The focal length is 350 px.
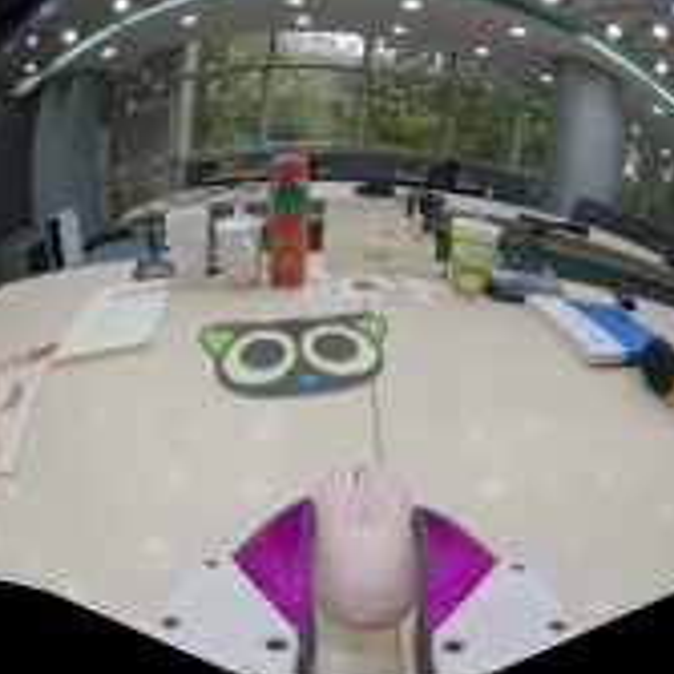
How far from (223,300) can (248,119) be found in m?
4.971

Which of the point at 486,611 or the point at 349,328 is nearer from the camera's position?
the point at 486,611

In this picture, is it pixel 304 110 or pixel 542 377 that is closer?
pixel 542 377

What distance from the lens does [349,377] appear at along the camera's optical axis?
379 mm

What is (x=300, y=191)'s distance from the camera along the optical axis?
52.6 cm

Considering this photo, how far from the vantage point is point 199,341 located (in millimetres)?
440

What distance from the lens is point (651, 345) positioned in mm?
371

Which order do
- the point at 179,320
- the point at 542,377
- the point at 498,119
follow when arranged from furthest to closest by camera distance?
1. the point at 498,119
2. the point at 179,320
3. the point at 542,377

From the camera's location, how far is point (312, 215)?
1.680m

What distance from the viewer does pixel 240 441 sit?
11.59 inches

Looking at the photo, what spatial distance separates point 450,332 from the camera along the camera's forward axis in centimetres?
48.4

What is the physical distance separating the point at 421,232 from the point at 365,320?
30.6 centimetres

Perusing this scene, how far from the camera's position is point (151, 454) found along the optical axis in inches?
10.73

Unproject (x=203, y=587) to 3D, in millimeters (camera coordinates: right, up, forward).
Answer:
(-40, -70, 77)

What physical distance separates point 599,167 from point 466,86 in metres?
2.528

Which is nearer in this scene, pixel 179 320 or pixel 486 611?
pixel 486 611

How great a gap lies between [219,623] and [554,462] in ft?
1.054

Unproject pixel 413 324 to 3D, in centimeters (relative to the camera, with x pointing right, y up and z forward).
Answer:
(10.9, 1.9, 49.9)

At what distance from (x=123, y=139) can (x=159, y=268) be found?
5296 millimetres

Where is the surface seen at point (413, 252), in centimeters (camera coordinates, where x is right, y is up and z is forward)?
(14.5, 16.6, 65.8)

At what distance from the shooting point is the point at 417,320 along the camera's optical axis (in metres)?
0.512

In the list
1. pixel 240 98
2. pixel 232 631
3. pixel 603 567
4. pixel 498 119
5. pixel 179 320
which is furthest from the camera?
pixel 498 119

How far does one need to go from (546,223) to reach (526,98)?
15.335 ft
